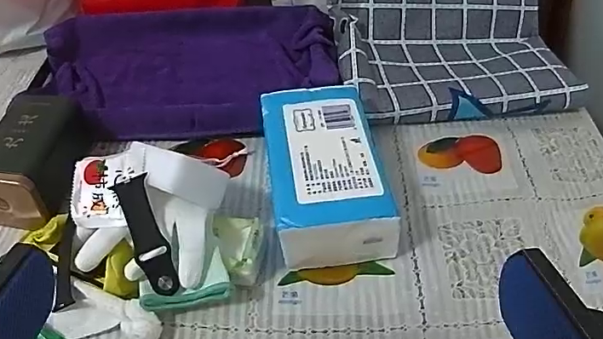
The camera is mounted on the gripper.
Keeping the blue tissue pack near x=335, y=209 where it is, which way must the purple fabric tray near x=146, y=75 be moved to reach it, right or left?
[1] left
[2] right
2

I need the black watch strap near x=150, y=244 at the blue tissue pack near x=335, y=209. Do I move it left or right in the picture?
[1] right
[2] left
1

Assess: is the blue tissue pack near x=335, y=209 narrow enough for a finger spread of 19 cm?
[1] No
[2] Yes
2

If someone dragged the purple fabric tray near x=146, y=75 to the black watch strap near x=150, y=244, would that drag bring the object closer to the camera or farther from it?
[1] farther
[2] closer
2

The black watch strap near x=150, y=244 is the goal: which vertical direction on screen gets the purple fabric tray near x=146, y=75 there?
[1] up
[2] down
2

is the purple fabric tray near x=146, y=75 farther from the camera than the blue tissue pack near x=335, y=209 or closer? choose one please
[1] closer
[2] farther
2

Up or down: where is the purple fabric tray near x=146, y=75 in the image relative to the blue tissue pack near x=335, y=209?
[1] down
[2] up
2

